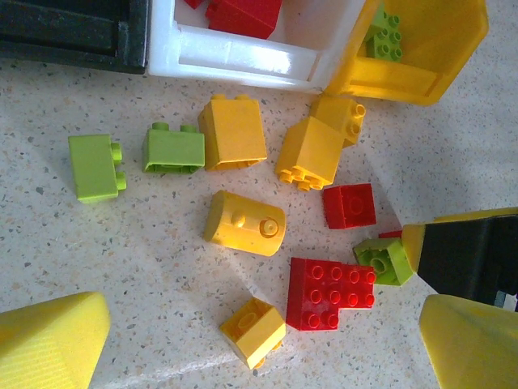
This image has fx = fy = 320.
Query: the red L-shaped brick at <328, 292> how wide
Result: 4.6 cm
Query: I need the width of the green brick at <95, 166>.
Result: 2.3 cm
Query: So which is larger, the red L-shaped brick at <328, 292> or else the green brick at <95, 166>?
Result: the red L-shaped brick
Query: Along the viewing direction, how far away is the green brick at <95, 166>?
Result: 15.7 cm
